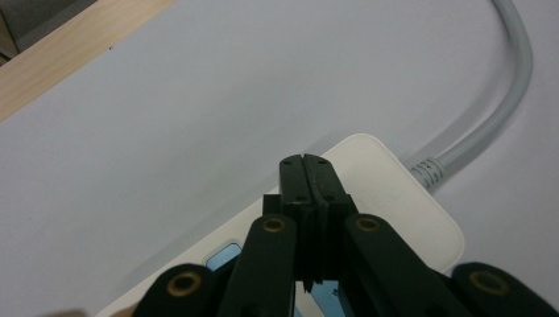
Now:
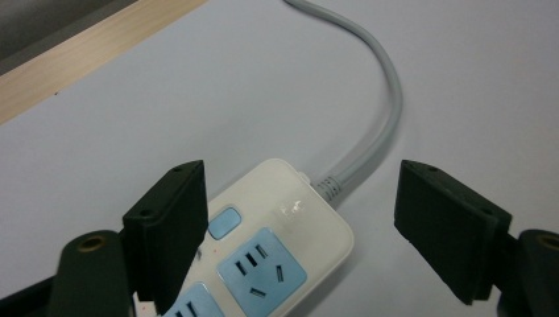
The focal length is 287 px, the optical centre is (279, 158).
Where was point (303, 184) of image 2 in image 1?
[400, 168]
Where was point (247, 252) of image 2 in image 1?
hidden
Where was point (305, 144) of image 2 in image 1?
[391, 115]
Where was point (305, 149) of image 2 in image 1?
[391, 121]
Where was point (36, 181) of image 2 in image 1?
[96, 142]
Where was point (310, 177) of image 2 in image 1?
[397, 156]
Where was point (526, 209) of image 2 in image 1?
out of view
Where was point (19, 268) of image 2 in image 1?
[87, 231]
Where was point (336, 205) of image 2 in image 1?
[430, 192]
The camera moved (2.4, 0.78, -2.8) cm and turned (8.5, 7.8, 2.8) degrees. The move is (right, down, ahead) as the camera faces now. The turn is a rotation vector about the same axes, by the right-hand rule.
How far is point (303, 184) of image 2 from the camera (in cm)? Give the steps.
Same point in image 1: (400, 168)
Lens distortion: small
Corrected for the turn = (400, 168) rotated by (-8.5, -7.8, -2.8) degrees = (359, 205)
Shift in x = 359 − 303 = 56 px
Pixels from centre = 359 − 279 = 80 px
Depth = (focal length × move right − pixels from centre × move ahead) ÷ shift = (287 × 2.4 − 80 × (-2.8)) ÷ 56 = (688.8 − (-224)) ÷ 56 = 912.8 ÷ 56 = 16.3 cm
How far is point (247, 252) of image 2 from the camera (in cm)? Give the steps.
Same point in image 1: hidden, so can't triangulate
Estimated depth ≈ 14.8 cm
